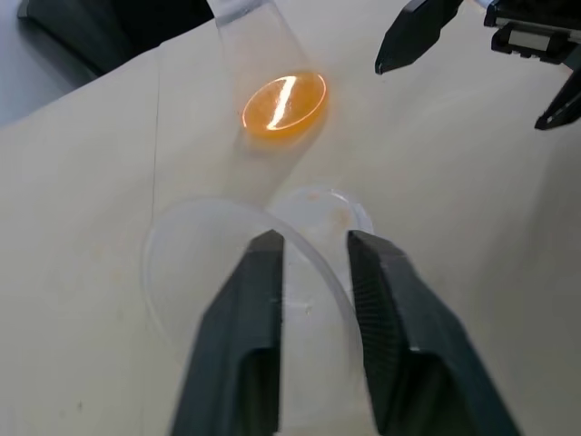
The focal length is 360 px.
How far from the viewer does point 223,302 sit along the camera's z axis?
6.8 centimetres

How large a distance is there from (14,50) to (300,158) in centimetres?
95.3

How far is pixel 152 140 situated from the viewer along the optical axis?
19.44 inches

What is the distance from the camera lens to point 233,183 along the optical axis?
1.204ft

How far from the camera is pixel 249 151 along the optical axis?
39.2 centimetres

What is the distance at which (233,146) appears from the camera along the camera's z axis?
0.407 m

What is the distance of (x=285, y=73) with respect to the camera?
44.8cm

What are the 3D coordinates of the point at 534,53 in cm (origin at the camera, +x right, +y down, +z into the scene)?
(13.1, -9.0, 19.0)

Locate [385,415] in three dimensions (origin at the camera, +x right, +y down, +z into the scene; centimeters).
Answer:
(1.8, 3.8, 6.8)

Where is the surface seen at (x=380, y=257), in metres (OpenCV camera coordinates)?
(0.019, 0.008, 0.075)

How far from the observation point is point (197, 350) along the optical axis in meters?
0.062

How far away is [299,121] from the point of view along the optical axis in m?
0.376

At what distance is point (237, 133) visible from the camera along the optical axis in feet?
1.373

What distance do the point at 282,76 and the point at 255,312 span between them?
427 mm
